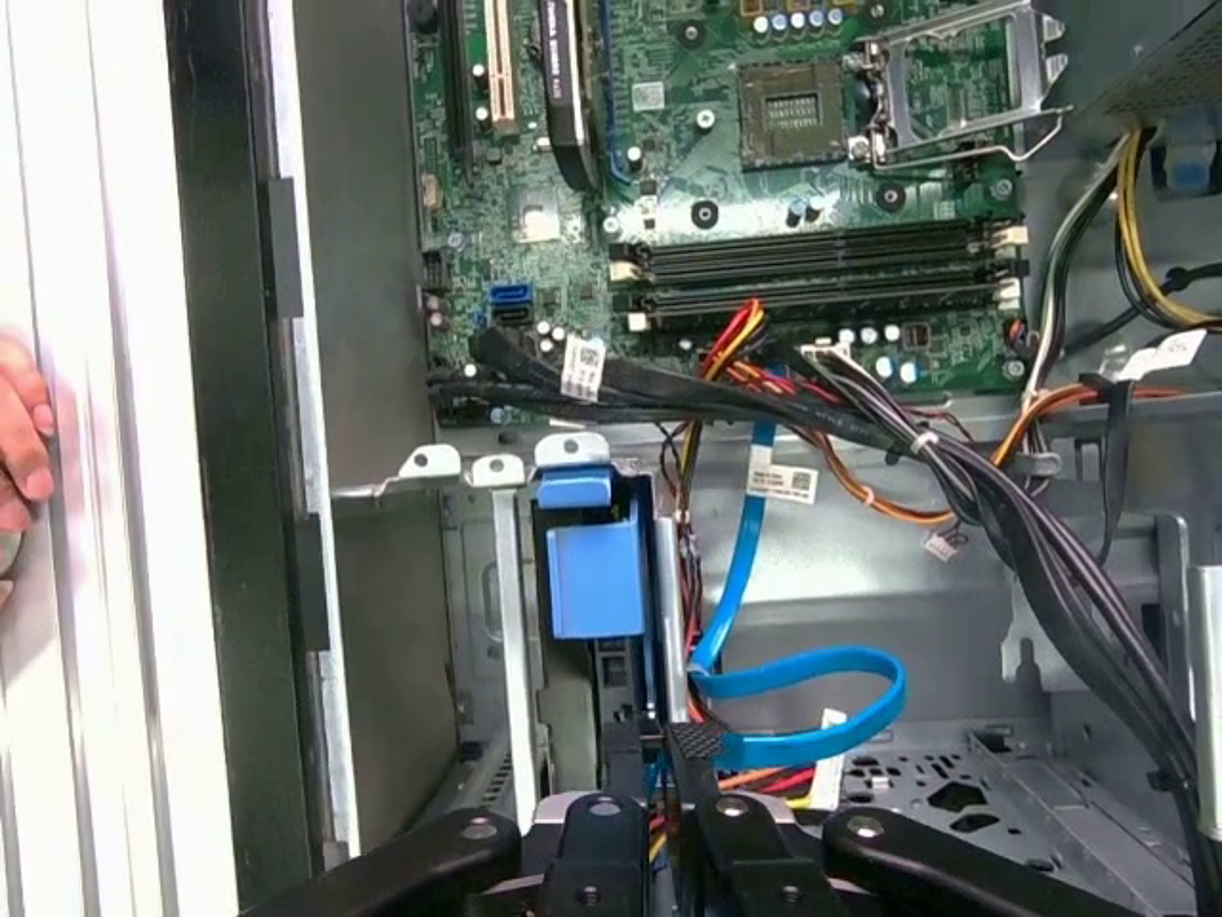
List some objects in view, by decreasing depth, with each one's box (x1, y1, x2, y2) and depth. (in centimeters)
green motherboard: [409, 0, 1025, 395]; 31.3 cm
black RAM slot: [439, 0, 474, 178]; 31.2 cm
black RAM slot: [630, 222, 995, 287]; 30.2 cm
blue plastic latch: [1169, 162, 1212, 197]; 30.2 cm
metal CPU socket bracket: [846, 0, 1071, 172]; 30.0 cm
black RAM slot: [640, 273, 1001, 334]; 28.9 cm
black cable bundle: [477, 331, 1222, 915]; 20.3 cm
blue plastic latch: [537, 468, 647, 640]; 17.6 cm

